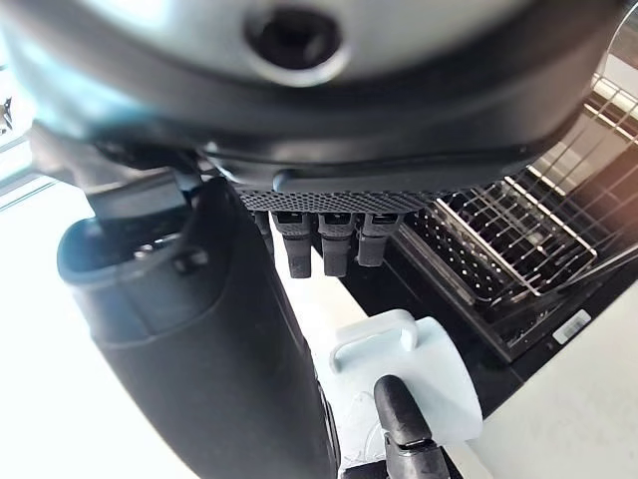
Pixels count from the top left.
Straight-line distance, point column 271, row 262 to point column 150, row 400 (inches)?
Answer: about 1.4in
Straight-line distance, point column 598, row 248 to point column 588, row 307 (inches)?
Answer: about 3.6in
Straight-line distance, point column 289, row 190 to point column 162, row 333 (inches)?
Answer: about 1.3in
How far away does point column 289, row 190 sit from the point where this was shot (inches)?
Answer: about 2.4in
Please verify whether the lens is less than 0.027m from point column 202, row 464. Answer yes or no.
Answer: no
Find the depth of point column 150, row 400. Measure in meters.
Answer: about 0.053m
